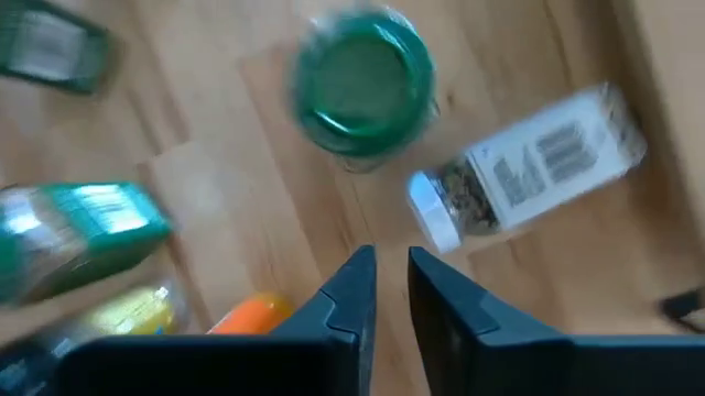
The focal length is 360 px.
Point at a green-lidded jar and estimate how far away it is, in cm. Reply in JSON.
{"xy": [361, 89], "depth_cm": 10.6}
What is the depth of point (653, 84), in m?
0.159
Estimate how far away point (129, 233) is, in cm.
18.3
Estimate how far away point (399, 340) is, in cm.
22.3
